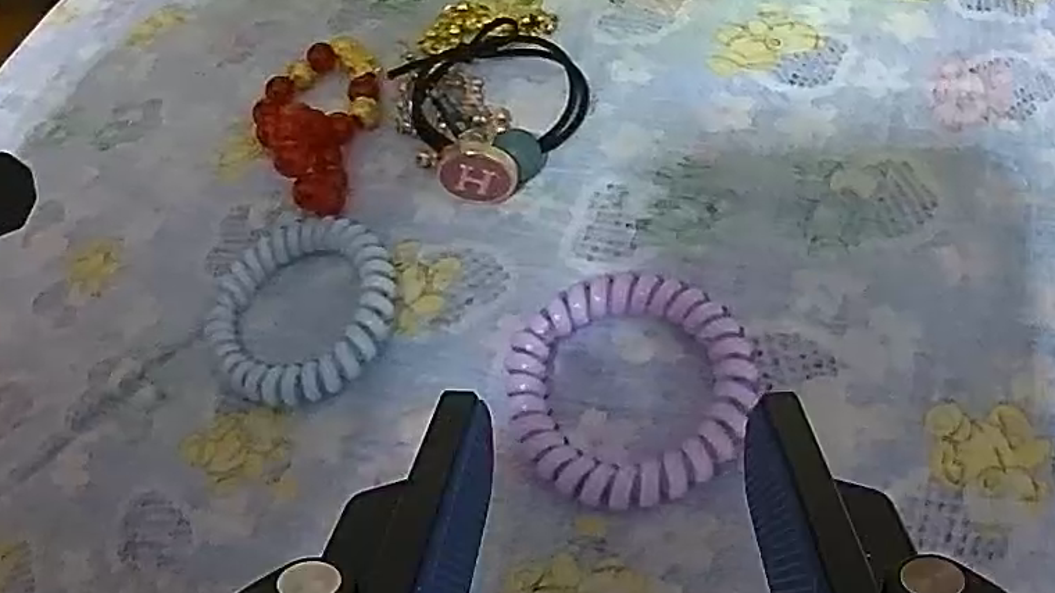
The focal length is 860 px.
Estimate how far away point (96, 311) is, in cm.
21.9
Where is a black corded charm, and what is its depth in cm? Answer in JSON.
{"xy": [475, 165], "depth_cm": 20.8}
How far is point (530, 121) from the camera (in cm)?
23.2
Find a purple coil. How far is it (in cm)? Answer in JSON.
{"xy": [575, 472], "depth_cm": 16.5}
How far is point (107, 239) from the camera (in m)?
0.24
